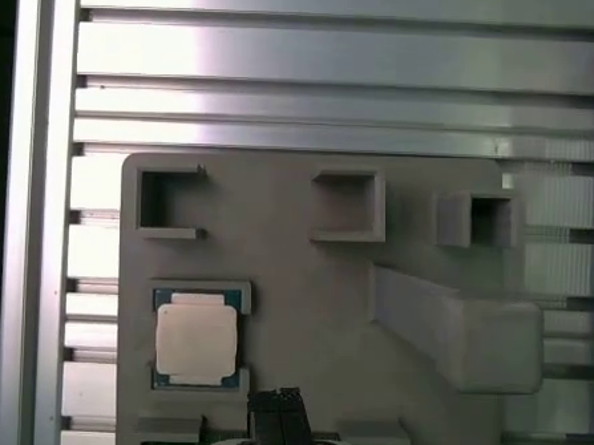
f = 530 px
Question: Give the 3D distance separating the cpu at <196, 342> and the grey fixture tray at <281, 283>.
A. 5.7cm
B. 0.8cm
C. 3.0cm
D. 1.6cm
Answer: A

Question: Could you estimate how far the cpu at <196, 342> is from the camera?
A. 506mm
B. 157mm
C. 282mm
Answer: C

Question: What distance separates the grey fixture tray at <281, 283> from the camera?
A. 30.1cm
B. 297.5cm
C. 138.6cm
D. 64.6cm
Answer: A

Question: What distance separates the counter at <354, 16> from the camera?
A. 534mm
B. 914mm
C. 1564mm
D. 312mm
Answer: D

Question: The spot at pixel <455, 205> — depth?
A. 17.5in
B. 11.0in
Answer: B

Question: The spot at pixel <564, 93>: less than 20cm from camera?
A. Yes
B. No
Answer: B

